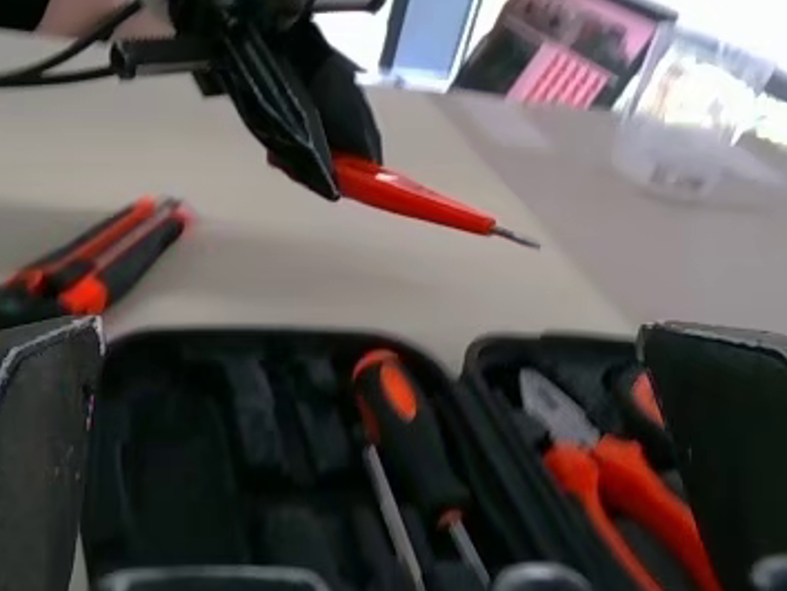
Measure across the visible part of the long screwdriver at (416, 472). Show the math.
Real size ≈ 2.0 cm
Edges: (394, 483), (447, 459)
Size in the image = √((447 − 394)² + (483 − 459)²) = 58 px
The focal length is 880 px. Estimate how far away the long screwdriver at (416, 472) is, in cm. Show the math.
Depth = focal length × real size ÷ size in the image = 880 × 2.0 ÷ 58 = 30.3 cm
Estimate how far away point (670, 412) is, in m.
0.098
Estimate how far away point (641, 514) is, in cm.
31.1
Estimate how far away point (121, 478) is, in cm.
26.3
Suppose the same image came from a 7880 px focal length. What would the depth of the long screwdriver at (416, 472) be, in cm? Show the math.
Depth = focal length × real size ÷ size in the image = 7880 × 2.0 ÷ 58 = 271.7 cm
